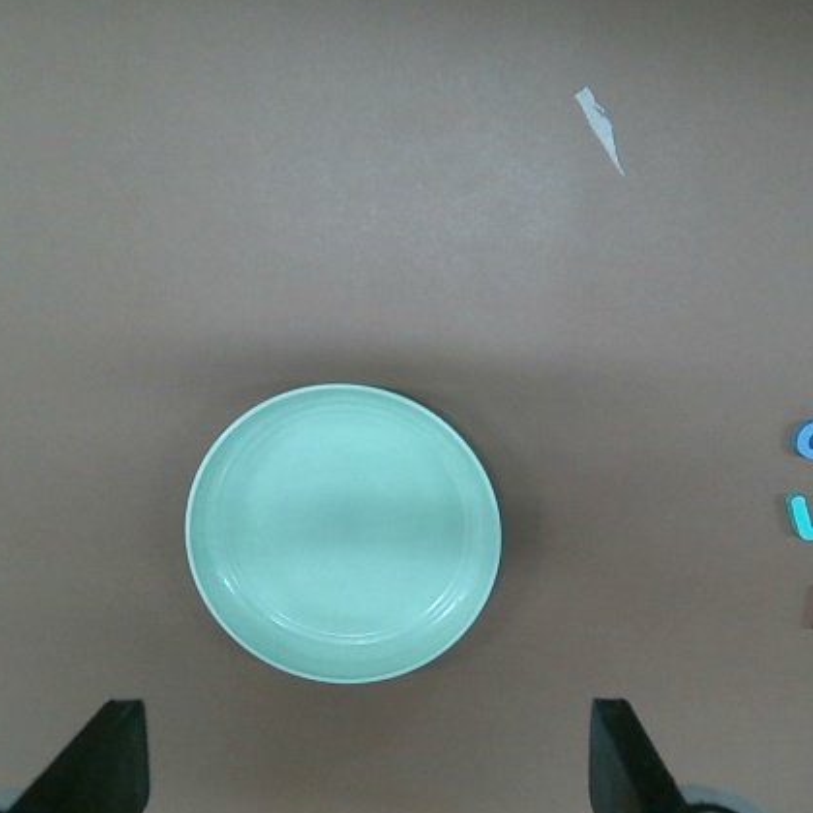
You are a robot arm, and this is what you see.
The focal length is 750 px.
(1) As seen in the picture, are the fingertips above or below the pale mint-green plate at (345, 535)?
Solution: below
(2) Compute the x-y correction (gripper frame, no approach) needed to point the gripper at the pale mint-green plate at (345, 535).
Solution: 1.5in left / 1.3in down
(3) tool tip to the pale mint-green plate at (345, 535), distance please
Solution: 13.0in
